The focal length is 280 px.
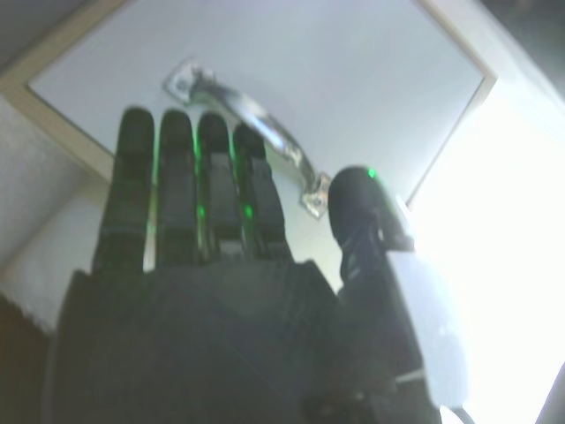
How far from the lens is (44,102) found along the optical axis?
16.5 centimetres

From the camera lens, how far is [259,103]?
7.95 inches

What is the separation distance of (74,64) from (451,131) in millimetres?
296

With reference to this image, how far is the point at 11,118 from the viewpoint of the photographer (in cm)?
18.6

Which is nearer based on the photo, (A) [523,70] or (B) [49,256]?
(B) [49,256]

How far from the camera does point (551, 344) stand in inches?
19.03

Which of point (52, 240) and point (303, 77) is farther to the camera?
point (52, 240)

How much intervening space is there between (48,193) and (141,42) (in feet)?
0.671

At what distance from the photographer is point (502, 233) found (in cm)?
46.7

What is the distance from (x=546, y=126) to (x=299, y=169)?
598 mm

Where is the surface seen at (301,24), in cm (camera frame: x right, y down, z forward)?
(1.4, -16.0, 21.6)

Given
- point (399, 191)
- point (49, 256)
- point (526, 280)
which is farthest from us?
point (526, 280)

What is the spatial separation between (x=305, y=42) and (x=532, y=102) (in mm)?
540

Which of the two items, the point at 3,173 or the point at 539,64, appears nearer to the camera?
the point at 3,173

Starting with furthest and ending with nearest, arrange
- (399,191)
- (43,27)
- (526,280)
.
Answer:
(526,280) → (399,191) → (43,27)

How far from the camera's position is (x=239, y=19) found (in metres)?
0.202

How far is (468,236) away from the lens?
0.453 metres

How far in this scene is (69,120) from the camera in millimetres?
169

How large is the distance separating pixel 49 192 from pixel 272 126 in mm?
265

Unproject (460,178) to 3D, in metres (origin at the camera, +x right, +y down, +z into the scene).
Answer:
(0.291, -0.081, 0.455)

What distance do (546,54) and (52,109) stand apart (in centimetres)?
79.1

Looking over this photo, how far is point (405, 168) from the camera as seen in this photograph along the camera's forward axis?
0.765 ft

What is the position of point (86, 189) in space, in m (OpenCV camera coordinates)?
(-0.247, -0.048, 0.343)
